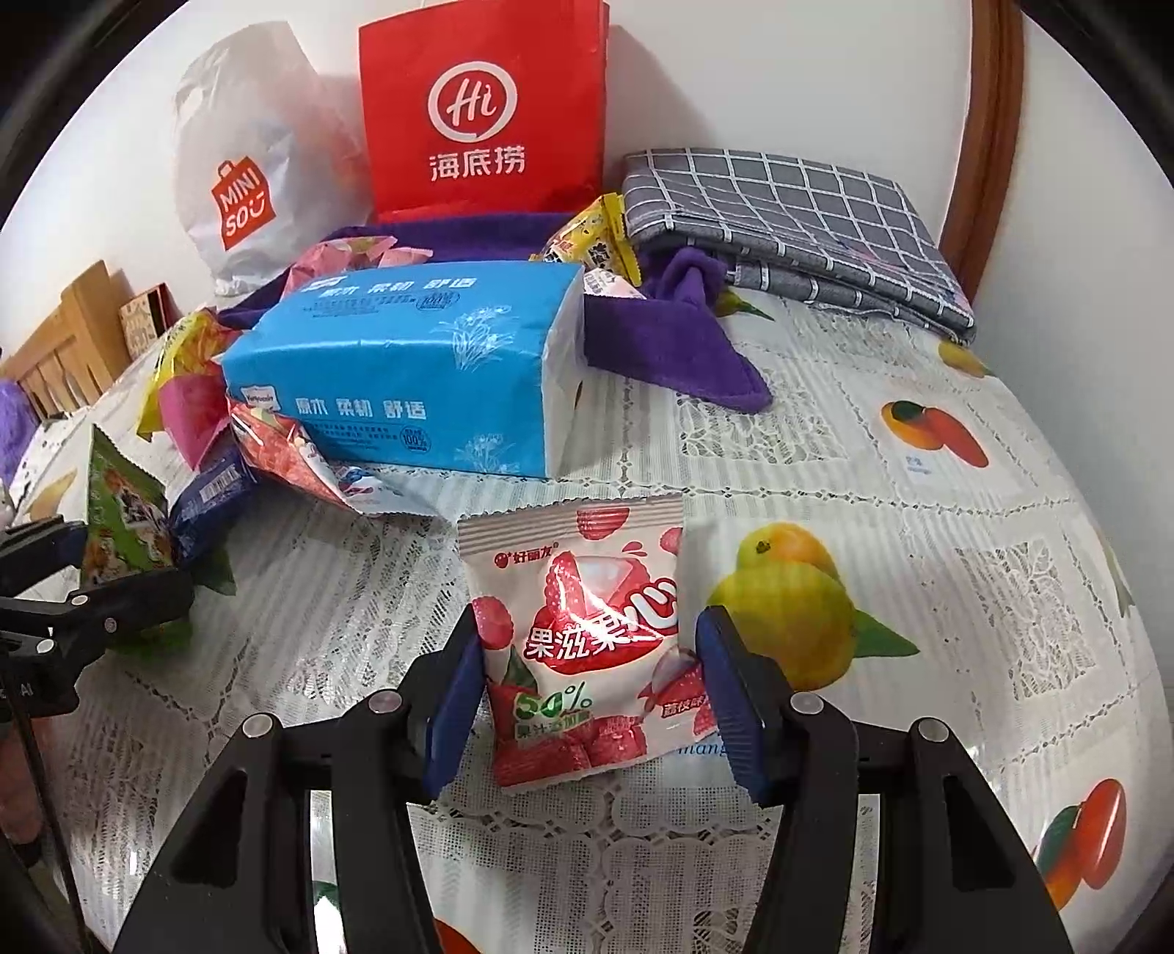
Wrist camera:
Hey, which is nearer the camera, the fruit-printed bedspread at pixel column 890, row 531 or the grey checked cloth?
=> The fruit-printed bedspread
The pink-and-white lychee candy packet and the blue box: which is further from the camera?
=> The blue box
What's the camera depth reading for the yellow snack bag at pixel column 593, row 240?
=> 26.5 cm
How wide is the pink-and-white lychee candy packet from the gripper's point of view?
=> 4.6 cm
